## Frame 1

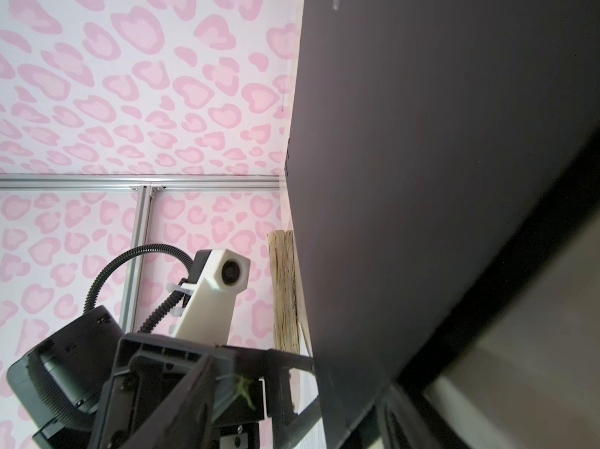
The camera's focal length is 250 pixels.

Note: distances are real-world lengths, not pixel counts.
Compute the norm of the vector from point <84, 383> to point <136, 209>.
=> 60.3 cm
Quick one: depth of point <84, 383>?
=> 18.0 cm
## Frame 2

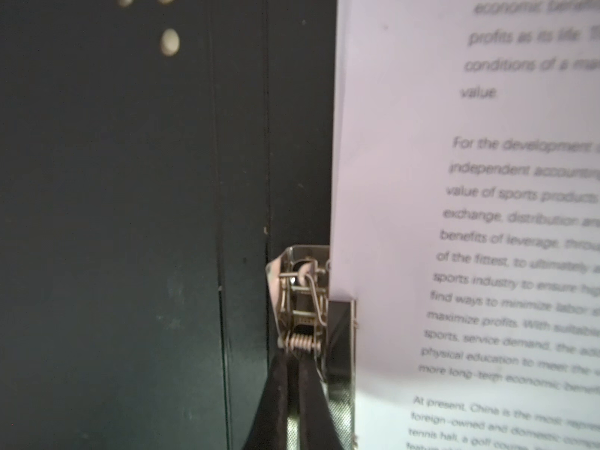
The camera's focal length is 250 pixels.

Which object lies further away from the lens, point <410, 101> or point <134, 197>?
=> point <134, 197>
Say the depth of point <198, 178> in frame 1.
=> 74.0 cm
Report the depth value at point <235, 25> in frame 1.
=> 39.1 cm
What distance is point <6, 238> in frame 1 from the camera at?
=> 64.6 cm
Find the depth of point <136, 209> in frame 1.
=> 68.5 cm
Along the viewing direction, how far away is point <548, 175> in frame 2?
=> 7.7 cm
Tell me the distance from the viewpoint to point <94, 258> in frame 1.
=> 66.1 cm
